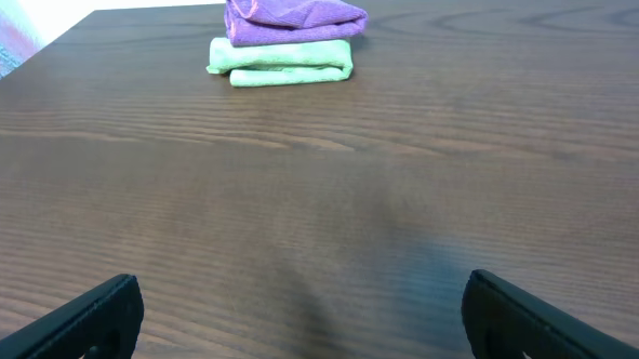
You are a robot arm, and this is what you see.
Quick one: depth of the purple cloth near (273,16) in cm? Number only.

36.6

What is the two-direction offset between the gripper axis and the purple cloth in cm? Number only. Use signs: + is right and up.

[-2.4, 5.0]

